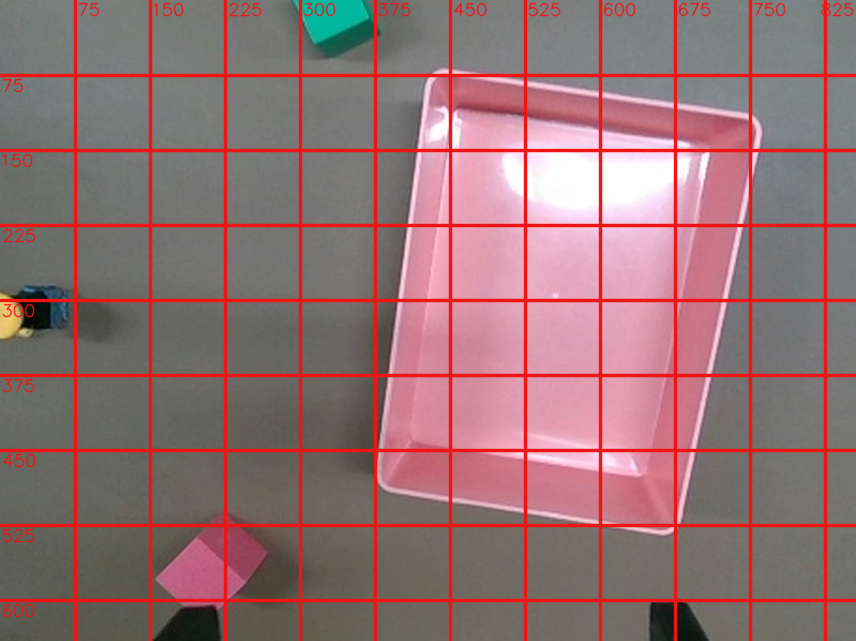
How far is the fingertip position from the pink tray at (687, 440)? 0.437 metres
